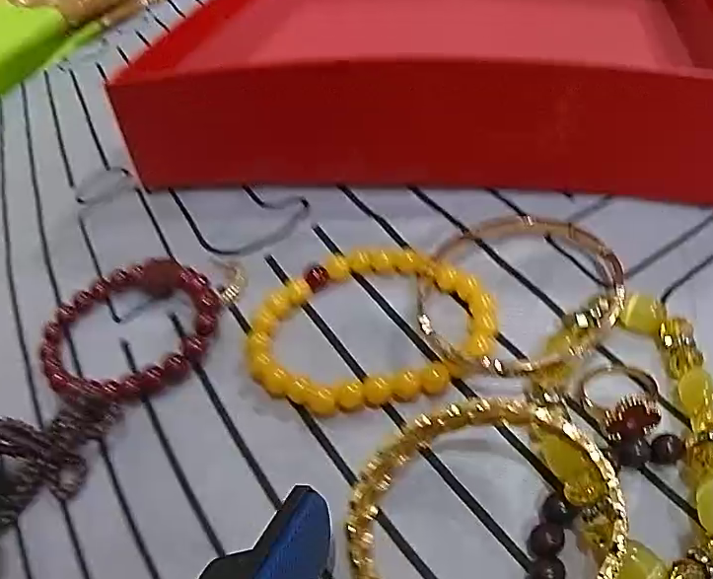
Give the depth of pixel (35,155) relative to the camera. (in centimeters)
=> 29.7 centimeters
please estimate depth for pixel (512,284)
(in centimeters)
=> 17.5 centimeters
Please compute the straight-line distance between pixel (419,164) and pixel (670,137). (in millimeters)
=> 83 millimeters
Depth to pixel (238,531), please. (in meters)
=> 0.137 meters
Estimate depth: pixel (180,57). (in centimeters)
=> 25.2 centimeters
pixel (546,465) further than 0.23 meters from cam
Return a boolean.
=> False
